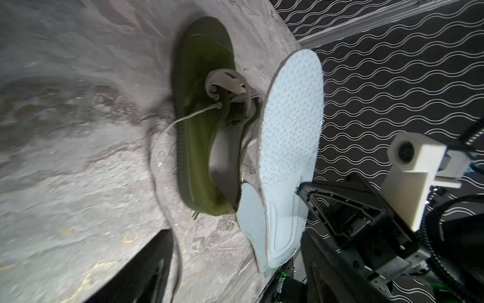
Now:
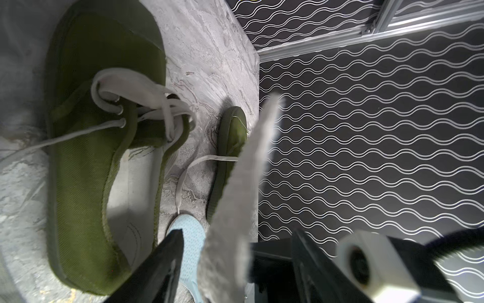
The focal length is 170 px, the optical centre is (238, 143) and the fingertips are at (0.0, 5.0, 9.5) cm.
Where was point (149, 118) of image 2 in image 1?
[234, 101]
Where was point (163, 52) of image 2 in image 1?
[233, 54]
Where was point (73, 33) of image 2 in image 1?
[189, 51]
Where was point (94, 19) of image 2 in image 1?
[198, 39]
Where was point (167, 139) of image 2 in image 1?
[245, 115]
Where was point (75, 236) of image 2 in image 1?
[197, 176]
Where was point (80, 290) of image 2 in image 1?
[199, 211]
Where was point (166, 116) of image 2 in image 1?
[247, 99]
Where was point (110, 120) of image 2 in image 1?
[212, 104]
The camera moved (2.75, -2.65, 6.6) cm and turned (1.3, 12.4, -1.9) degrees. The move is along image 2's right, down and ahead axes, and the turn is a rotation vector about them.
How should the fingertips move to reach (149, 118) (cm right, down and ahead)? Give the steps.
Same point in image 1: (234, 101)
Lens distortion: small
With the camera's turn undone = (234, 101) rotated by (-1.3, -12.4, 1.9) degrees = (198, 103)
Parallax in x = 198 - 149 = 49 px
Pixels from centre = 198 - 238 = -40 px
Depth = (focal length * move right - pixels from centre * move ahead) / parallax = (170 * 2.75 - (-40) * 6.6) / 49 = (467.5 - (-264)) / 49 = 731.5 / 49 = 14.9 cm
Right of the camera = (x - centre x) * depth / focal length = (149 - 238) * 14.9 / 170 = -7.8 cm
Down from the camera = (y - centre y) * depth / focal length = (118 - 143) * 14.9 / 170 = -2.2 cm
Offset = (right, down, depth) - fingertips = (-7.8, -2.2, 14.9) - (0.0, 5.0, 9.5) = (-7.8, -7.2, 5.4) cm
Between the fingers? no
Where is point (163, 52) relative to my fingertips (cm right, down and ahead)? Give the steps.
Same point in image 1: (233, 54)
Lens distortion: small
With the camera's turn undone = (233, 54) rotated by (-1.3, -12.4, 1.9) degrees = (199, 56)
Parallax in x = 199 - 163 = 36 px
Pixels from centre = 199 - 238 = -39 px
Depth = (focal length * move right - pixels from centre * move ahead) / parallax = (170 * 2.75 - (-39) * 6.6) / 36 = (467.5 - (-257.4)) / 36 = 724.9 / 36 = 20.1 cm
Right of the camera ≈ -8.8 cm
Down from the camera ≈ -10.1 cm
Offset = (right, down, depth) - fingertips = (-8.8, -10.1, 20.1) - (0.0, 5.0, 9.5) = (-8.8, -15.1, 10.6) cm
Between the fingers? no
